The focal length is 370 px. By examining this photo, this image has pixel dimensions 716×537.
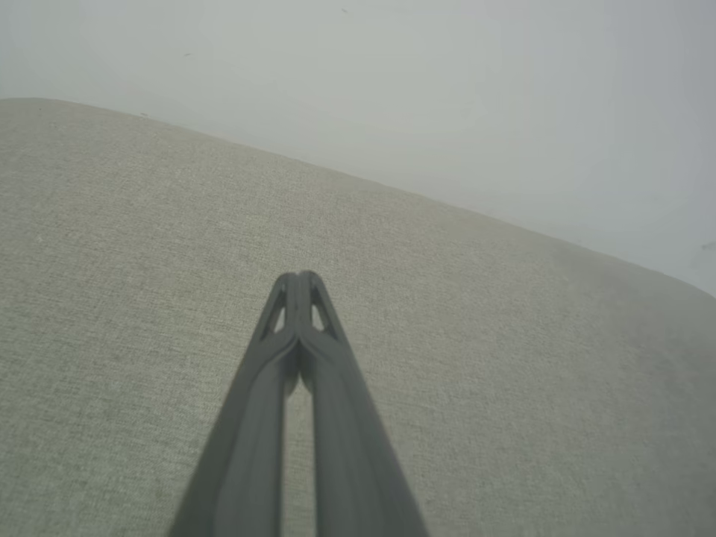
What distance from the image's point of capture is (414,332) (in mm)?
276

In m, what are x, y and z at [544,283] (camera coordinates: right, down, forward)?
(0.193, 0.015, 0.404)

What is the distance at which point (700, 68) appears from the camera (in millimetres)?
571

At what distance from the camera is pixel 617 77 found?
57.3 cm

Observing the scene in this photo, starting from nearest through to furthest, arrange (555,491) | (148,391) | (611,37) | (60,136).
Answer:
(148,391), (555,491), (60,136), (611,37)

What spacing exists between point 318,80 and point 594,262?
467mm

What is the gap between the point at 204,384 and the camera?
0.191 metres

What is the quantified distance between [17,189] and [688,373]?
60.5cm

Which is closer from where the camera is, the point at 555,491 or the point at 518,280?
the point at 555,491

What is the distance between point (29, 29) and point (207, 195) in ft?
1.617

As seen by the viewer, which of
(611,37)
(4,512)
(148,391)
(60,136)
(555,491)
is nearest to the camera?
(4,512)

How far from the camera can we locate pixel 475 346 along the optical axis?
11.35 inches

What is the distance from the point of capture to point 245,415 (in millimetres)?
63

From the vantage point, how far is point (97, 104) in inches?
21.47

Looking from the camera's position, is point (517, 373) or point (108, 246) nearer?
point (108, 246)

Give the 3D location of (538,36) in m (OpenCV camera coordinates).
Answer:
(0.256, -0.330, 0.530)

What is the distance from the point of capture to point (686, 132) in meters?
0.637

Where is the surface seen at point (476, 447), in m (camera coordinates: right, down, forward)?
(0.070, 0.107, 0.229)

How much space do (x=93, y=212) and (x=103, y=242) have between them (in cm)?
3.7

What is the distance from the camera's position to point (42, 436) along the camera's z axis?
0.146 metres

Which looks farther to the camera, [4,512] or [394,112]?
[394,112]

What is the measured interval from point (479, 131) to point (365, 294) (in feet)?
1.482

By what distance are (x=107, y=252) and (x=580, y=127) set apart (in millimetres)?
696
